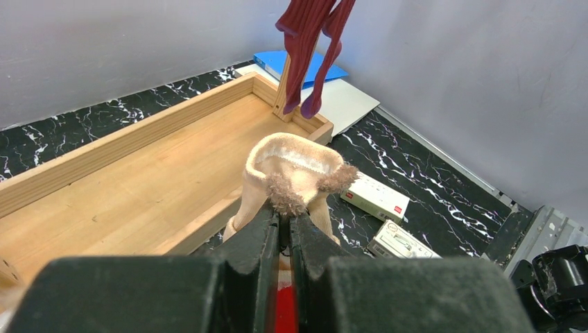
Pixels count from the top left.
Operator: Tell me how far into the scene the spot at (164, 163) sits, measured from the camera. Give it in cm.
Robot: 53.3 centimetres, roughly.
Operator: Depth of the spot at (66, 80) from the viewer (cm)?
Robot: Its depth is about 54.7 centimetres.
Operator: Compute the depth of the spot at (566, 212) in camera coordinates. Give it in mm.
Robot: About 618 millimetres from the camera.
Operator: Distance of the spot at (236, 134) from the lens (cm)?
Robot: About 61.6 centimetres.
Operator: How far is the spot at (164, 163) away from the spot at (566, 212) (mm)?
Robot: Around 812 millimetres, point to point.
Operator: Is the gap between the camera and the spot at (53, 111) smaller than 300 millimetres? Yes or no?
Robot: No
